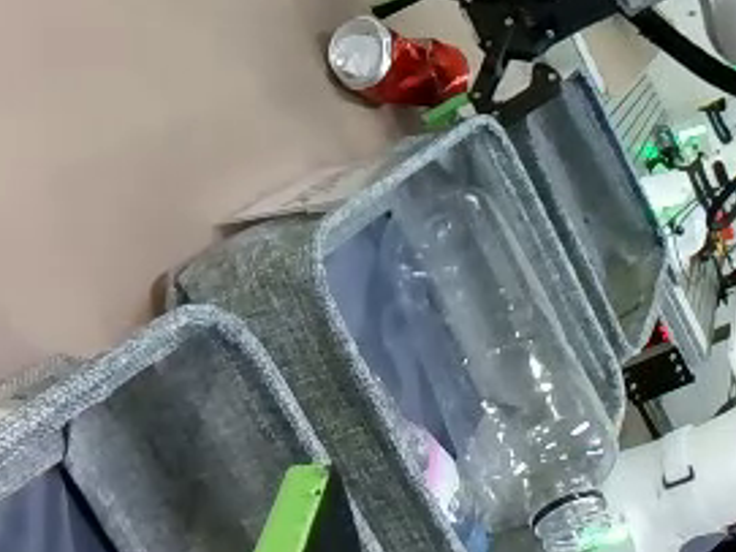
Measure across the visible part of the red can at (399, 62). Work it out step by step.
Actual size ≈ 4.8 cm
Edge pixels: (385, 102), (408, 38)
Size in pixels = √((408 − 385)² + (102 − 38)²) = 68 px
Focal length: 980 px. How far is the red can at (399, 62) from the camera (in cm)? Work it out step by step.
Depth = focal length × actual size ÷ size in pixels = 980 × 4.8 ÷ 68 = 69.2 cm
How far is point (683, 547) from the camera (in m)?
1.052
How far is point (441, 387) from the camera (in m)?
0.628
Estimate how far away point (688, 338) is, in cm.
214.1
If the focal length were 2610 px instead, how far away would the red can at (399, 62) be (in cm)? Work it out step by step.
Depth = focal length × actual size ÷ size in pixels = 2610 × 4.8 ÷ 68 = 184.2 cm
